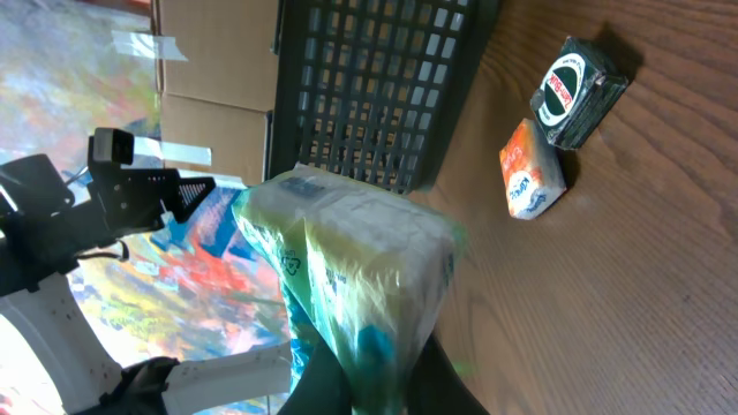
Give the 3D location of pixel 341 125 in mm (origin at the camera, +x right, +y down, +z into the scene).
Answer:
(-35, -118, 551)

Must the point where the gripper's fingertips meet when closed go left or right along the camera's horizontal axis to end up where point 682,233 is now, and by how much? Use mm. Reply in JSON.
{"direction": "right", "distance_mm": 173}

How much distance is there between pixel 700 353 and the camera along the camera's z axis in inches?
7.24

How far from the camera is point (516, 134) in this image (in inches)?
13.26

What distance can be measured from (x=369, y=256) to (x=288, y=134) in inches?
19.54

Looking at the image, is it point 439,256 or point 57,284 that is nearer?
point 439,256

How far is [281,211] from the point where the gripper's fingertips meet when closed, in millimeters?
40

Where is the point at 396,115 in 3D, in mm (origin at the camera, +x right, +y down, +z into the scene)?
(45, -133, 554)

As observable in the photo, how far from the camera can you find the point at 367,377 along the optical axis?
0.07 metres

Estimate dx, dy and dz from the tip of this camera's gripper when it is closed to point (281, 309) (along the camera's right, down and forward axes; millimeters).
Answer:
(-288, 324, 1193)

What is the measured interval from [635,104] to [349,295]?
0.27m

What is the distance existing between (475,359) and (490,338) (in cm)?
4.0

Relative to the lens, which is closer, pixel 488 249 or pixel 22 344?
pixel 488 249

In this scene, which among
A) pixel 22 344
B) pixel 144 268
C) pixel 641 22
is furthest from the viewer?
pixel 144 268

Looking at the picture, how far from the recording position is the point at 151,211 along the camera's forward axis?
0.45 metres

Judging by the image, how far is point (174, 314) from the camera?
1.28 meters

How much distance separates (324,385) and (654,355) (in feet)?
0.75

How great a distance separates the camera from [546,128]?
0.30 metres

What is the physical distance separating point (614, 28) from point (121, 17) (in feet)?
3.09

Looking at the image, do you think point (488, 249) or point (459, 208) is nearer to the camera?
point (488, 249)

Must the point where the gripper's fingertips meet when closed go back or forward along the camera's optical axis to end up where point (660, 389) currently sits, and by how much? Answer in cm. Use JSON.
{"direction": "forward", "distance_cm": 10.6}

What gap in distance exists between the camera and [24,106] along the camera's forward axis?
2.935 feet

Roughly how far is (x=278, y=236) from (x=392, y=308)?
0.04m

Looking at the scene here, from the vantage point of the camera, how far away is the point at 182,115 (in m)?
0.92

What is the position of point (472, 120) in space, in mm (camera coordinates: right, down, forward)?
(150, -119, 525)

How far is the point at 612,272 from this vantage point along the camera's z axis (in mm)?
244

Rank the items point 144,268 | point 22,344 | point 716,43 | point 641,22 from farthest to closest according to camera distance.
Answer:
point 144,268, point 22,344, point 641,22, point 716,43
